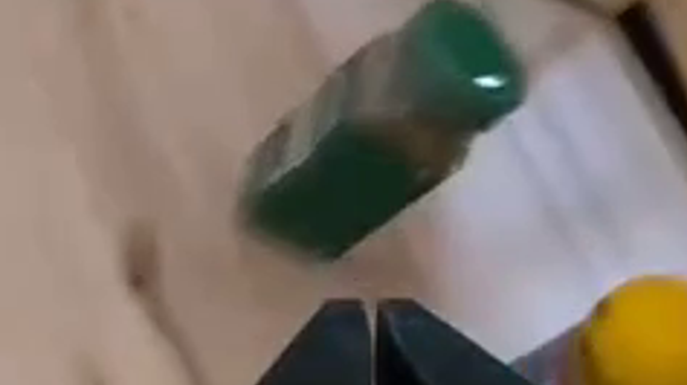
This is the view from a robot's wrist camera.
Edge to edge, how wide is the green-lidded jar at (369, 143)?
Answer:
5.0cm
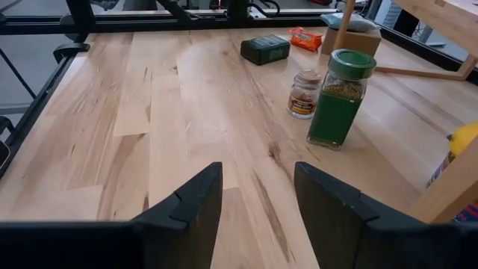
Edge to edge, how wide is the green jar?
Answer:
4.1cm
